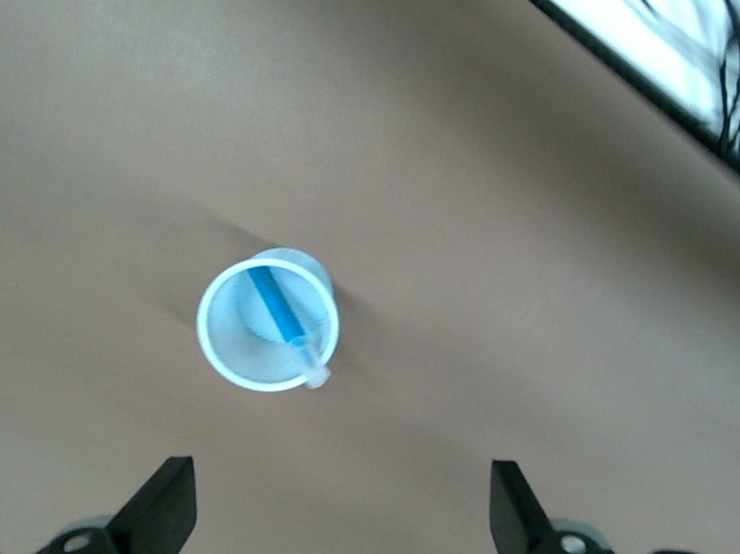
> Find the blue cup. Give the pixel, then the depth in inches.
(239, 338), 14.9 in
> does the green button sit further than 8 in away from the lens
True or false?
I can't find the green button in this picture.
